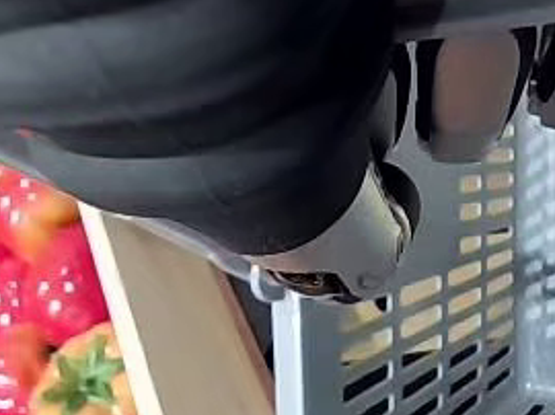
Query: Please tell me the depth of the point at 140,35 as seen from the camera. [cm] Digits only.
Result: 5.6
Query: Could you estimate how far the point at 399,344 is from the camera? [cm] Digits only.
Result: 23.8
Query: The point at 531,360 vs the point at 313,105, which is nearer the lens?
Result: point at 313,105
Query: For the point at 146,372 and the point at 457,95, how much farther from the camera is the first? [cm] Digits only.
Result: 23.2
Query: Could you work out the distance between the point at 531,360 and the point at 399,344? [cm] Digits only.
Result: 10.7
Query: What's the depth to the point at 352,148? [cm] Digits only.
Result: 7.6
